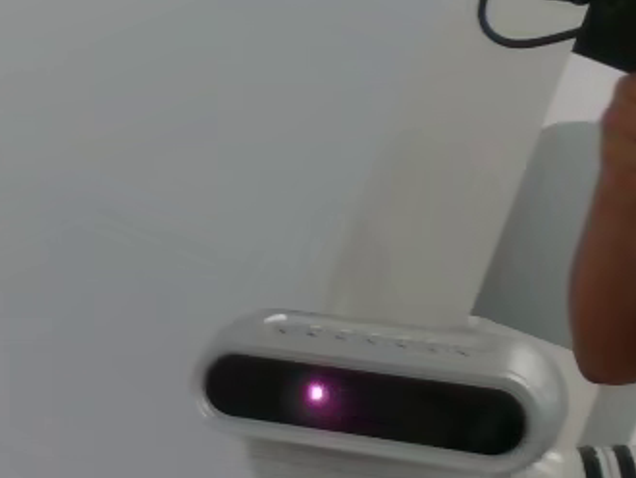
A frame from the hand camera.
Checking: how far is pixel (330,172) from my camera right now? approx. 0.697 meters
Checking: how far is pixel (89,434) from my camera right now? approx. 0.689 meters
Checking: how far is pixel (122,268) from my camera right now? approx. 0.688 meters
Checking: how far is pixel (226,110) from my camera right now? approx. 0.691 meters
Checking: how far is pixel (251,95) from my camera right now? approx. 0.692 meters
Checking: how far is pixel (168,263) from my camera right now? approx. 0.690 meters
